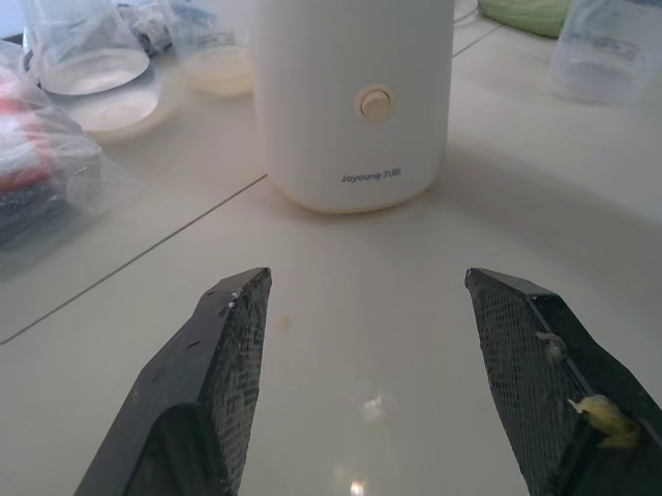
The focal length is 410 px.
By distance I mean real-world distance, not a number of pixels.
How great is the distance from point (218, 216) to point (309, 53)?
0.13m

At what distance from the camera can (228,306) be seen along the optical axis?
2.93 inches

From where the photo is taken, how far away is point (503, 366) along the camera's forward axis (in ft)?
0.28

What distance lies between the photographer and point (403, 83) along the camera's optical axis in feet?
0.72

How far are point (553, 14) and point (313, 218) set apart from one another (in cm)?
39.8

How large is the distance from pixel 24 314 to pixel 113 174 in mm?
134

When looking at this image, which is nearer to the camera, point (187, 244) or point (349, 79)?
point (349, 79)

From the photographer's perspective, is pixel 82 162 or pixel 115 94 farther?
pixel 115 94

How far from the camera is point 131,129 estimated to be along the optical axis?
0.37 m

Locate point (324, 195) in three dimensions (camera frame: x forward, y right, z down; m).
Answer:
(0.267, -0.003, -0.036)

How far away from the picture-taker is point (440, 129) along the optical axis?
0.852 feet

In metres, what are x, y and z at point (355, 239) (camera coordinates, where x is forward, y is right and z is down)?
(0.275, 0.018, -0.007)

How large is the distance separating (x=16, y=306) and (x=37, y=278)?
0.86 inches

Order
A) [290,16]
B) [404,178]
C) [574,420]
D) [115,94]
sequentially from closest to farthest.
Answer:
[574,420] → [290,16] → [404,178] → [115,94]

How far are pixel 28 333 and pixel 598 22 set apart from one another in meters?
0.51

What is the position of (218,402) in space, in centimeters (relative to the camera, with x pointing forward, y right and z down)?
(6.3, -1.7, 2.3)

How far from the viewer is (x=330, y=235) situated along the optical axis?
27.8 cm

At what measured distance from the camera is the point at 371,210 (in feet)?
0.91

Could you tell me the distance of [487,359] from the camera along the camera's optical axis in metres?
0.09

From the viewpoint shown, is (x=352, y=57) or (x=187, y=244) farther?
(x=187, y=244)

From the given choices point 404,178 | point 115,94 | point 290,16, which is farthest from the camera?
point 115,94

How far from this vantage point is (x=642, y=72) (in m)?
0.38

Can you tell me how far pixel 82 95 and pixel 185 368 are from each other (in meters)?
0.40
